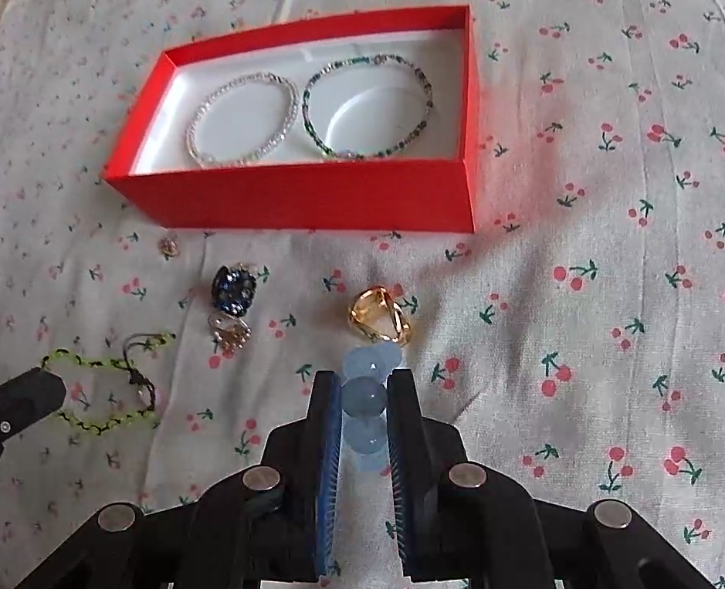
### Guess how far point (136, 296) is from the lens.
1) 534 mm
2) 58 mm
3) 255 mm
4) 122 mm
3

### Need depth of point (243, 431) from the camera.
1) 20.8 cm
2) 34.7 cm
1

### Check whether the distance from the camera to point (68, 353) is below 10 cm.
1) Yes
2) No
2

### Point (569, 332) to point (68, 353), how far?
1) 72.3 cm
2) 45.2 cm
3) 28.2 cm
3

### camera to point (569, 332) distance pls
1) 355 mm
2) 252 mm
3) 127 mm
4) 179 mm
4

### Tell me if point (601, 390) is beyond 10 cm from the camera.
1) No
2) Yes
2

